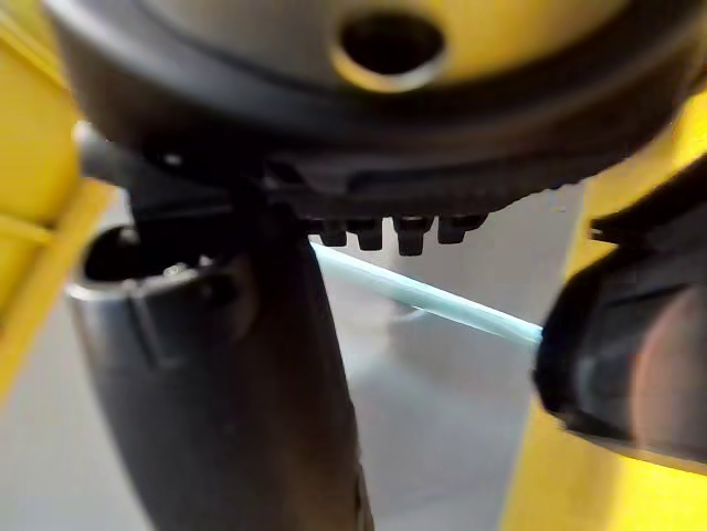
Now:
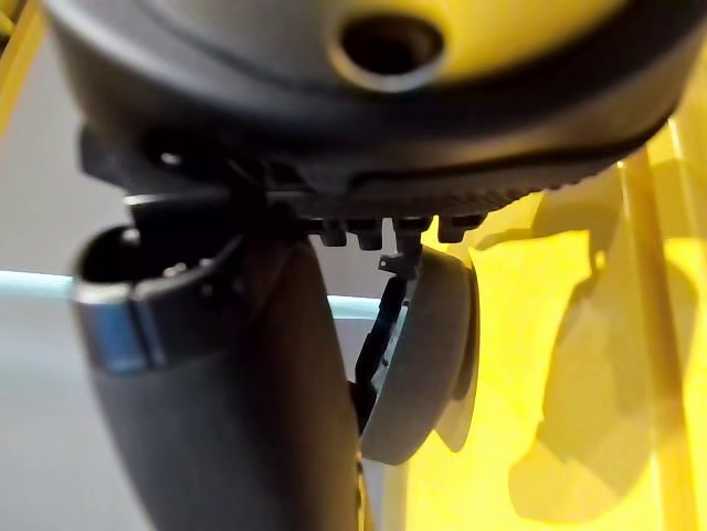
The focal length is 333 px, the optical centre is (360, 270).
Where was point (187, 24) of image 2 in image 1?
moved
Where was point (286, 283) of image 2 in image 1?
on the gripper
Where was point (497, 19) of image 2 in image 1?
moved
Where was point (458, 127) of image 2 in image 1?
on the gripper
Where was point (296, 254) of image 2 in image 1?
on the gripper
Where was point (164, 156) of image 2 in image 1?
on the gripper
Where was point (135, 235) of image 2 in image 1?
on the gripper
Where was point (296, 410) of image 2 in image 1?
on the gripper
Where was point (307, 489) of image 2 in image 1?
on the gripper
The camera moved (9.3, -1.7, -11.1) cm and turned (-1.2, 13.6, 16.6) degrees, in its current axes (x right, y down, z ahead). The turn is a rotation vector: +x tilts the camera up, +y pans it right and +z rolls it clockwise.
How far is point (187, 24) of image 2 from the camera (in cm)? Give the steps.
In image 1: it moved, so can't triangulate
Estimated depth ≈ 4.5 cm
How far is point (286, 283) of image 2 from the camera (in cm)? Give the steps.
In image 1: it moves with the camera, so can't triangulate
Estimated depth ≈ 5.9 cm
